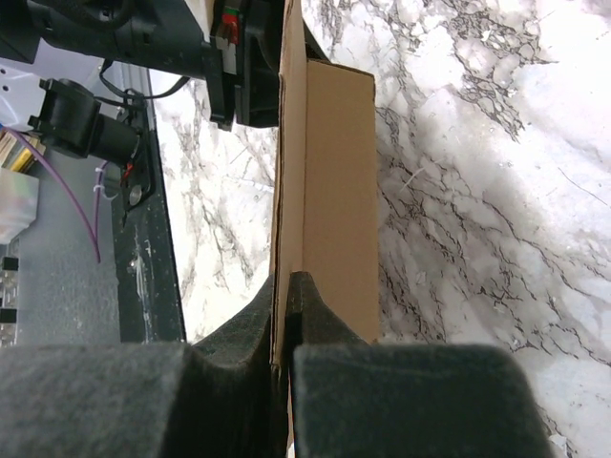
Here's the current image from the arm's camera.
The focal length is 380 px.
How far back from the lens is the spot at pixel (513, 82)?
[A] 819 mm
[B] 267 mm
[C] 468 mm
B

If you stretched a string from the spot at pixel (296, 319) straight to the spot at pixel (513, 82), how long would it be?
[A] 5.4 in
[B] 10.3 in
B

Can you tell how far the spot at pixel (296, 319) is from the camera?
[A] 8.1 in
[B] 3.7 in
B

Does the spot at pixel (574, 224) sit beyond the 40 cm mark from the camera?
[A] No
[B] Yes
A

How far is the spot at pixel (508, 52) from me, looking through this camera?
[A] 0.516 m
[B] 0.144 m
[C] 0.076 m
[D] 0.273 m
D

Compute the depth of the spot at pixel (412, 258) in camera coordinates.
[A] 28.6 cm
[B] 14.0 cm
A

